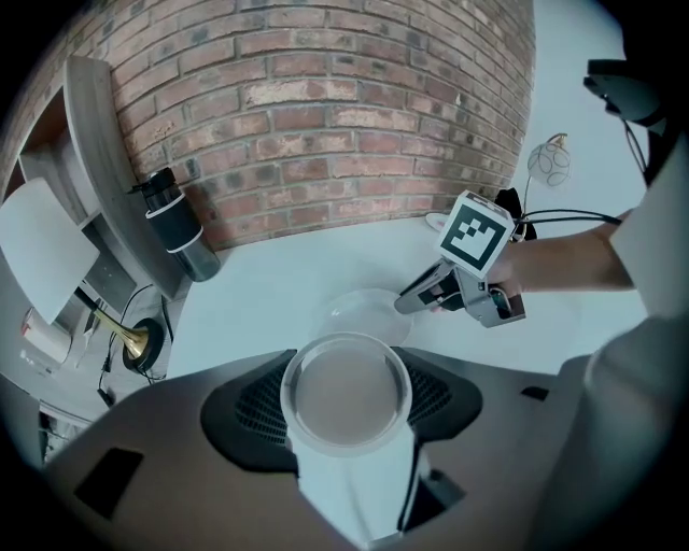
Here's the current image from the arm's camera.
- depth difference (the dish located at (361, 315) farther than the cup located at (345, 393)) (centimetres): 20.4
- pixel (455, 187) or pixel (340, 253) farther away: pixel (455, 187)
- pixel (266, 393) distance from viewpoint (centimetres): 6.2
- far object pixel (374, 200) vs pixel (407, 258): pixel (374, 200)
